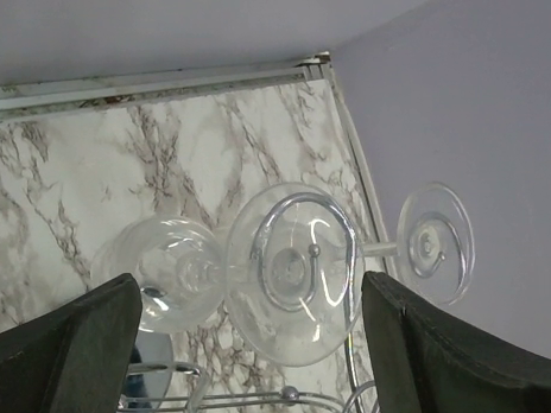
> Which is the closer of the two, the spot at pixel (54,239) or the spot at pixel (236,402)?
The spot at pixel (54,239).
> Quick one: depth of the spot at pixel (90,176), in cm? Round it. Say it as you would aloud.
Forty-seven centimetres.
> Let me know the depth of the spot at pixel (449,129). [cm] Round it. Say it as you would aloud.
Seventy centimetres.
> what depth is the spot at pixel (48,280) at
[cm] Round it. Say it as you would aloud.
Forty-three centimetres.
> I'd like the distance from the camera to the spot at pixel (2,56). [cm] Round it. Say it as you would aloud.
Thirty-nine centimetres.
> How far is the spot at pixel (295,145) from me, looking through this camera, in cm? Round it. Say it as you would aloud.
Sixty-nine centimetres.
